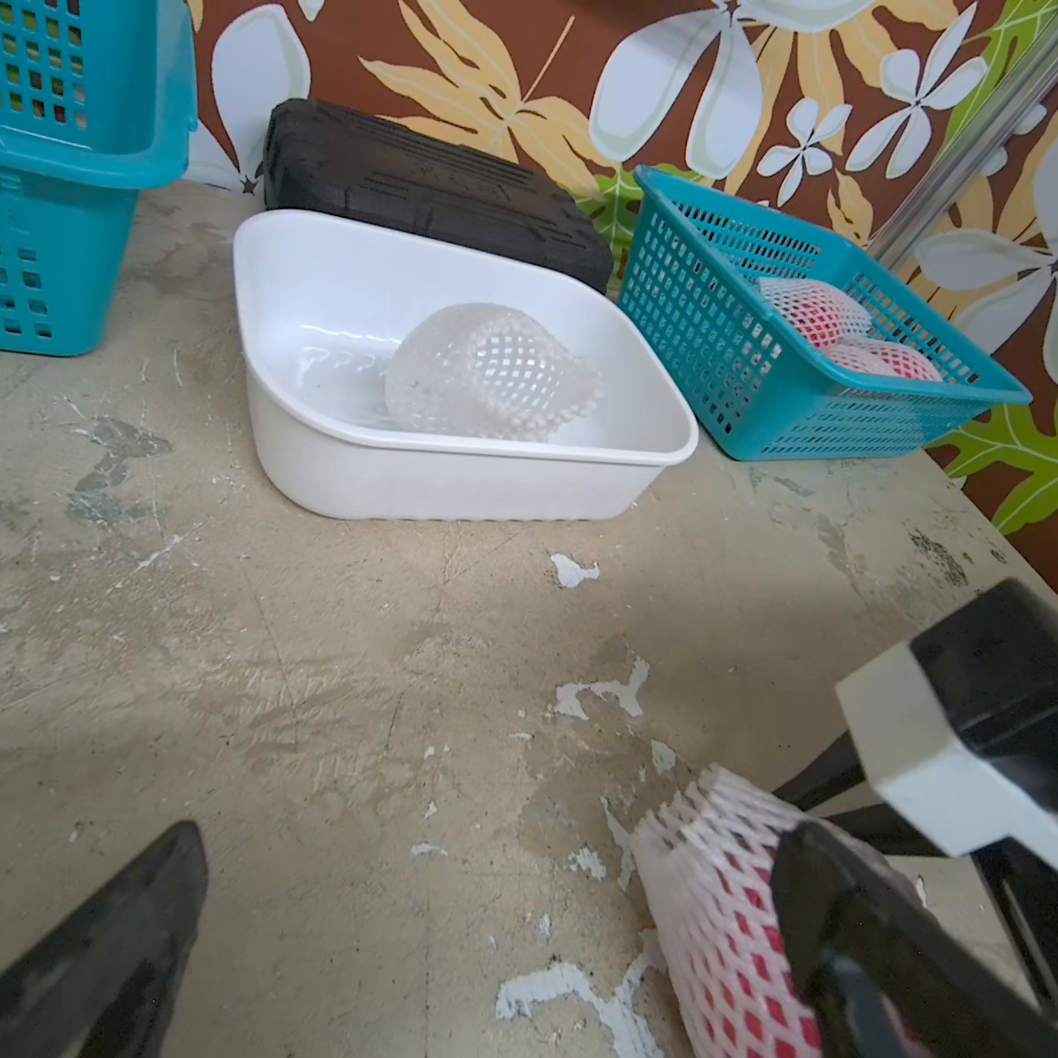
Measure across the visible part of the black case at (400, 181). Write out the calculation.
Real size ≈ 24.0 cm
Edge pixels: (266, 147), (596, 231)
Size in the image = √((596 - 266)² + (231 - 147)²) = 341 px
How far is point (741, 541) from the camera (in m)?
0.405
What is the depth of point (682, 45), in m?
0.495
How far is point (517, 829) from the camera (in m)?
0.226
